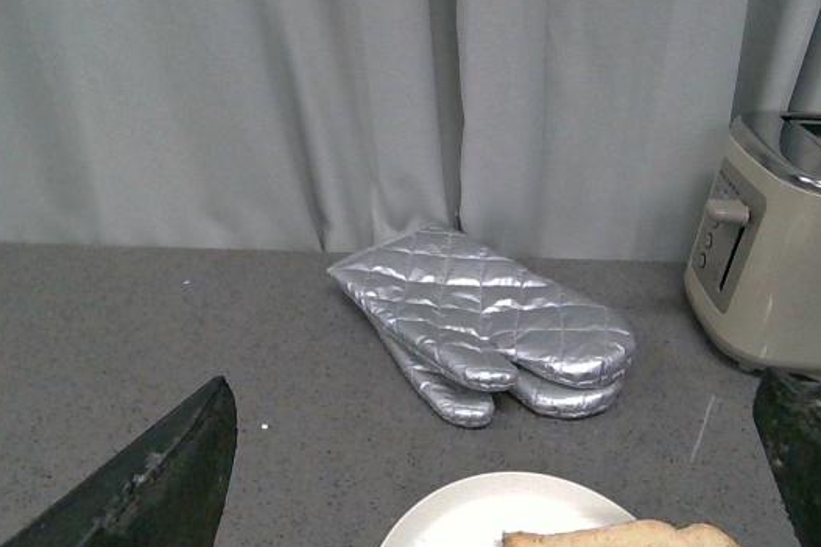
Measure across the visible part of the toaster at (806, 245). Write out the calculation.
True span ~ 22.0 cm
Endpoints: (806, 116), (806, 373)
Span in the image = 373 - 116 = 257 px
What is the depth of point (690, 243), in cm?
67.6
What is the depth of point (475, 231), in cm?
66.3
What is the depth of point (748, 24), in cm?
56.6
